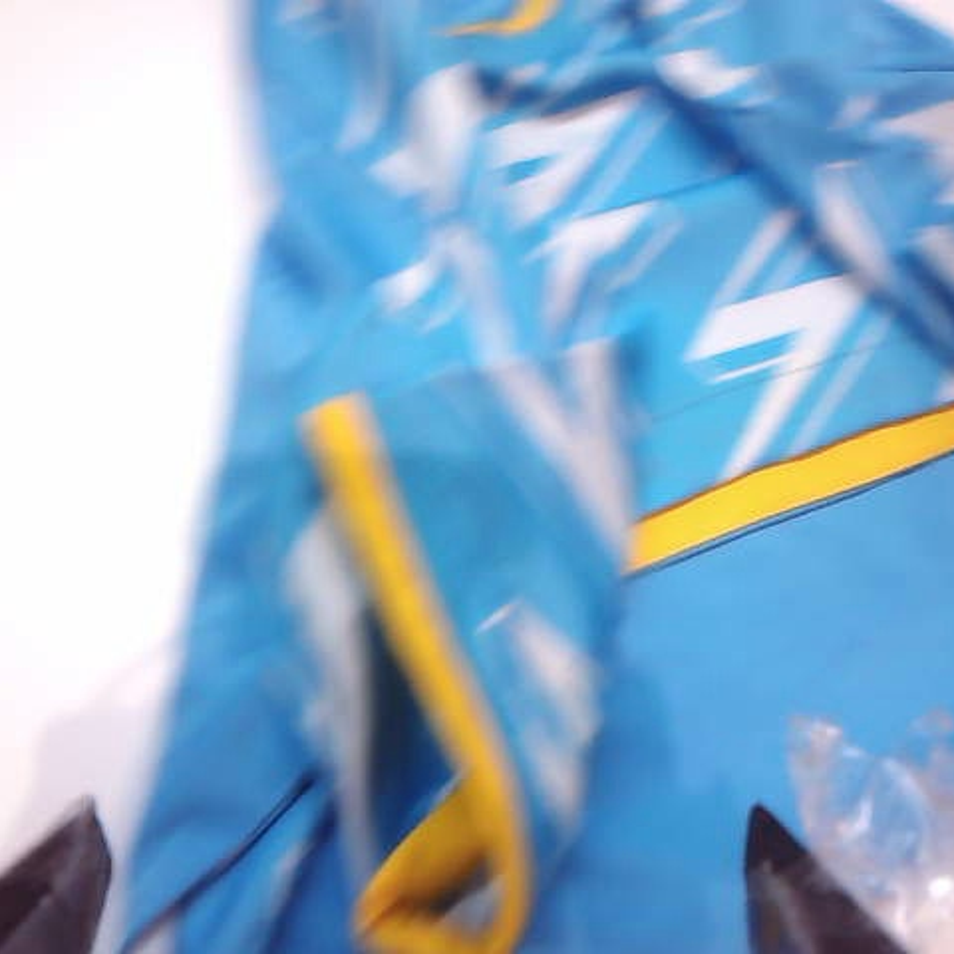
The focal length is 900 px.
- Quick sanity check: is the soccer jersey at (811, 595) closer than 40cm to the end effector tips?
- Yep.
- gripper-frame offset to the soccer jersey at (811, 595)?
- Right: 10.3cm; down: 9.2cm; forward: 17.0cm.
